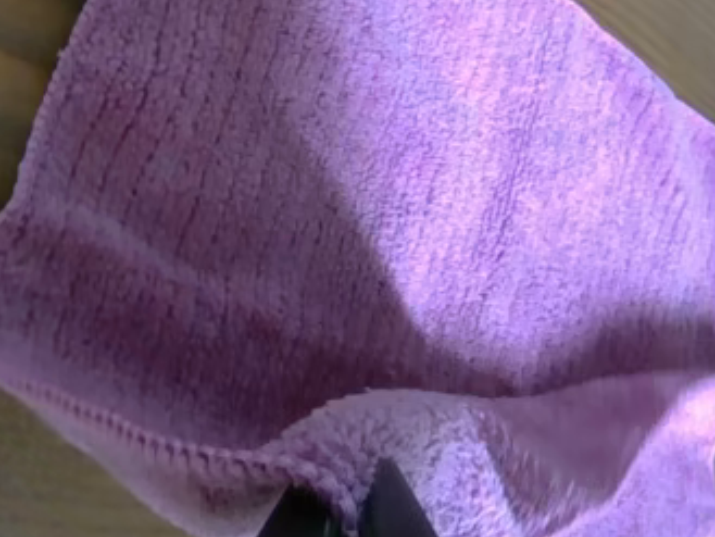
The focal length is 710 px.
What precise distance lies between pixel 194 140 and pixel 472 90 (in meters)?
0.100

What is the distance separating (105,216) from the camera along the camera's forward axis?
16.5 centimetres

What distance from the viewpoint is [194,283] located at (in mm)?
177

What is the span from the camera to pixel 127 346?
0.168m

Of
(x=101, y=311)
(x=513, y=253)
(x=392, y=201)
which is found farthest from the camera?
(x=513, y=253)

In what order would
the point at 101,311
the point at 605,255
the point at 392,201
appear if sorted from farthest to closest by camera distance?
the point at 605,255, the point at 392,201, the point at 101,311

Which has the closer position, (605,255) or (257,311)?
(257,311)

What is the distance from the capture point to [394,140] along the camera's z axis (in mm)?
213

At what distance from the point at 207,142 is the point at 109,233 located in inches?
1.35

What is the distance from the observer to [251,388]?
18.7 cm

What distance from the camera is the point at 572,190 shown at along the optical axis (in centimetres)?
26.4

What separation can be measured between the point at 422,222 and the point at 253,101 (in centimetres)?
6.6

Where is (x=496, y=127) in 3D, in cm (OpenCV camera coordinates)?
(4.7, -4.8, 23.9)

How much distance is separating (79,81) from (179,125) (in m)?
0.026

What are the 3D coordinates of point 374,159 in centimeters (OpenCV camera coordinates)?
(0.5, -3.2, 20.9)

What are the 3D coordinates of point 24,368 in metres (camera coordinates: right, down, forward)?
(-0.072, 0.022, 0.152)

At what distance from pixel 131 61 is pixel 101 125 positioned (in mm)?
17

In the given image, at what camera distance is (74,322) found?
0.525 feet

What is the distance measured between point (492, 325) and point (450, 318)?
0.063 ft

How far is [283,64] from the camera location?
0.626 ft

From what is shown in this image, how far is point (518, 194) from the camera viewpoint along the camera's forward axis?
0.809ft

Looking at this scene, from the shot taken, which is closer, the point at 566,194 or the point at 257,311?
the point at 257,311

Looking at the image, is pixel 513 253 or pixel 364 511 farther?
pixel 513 253
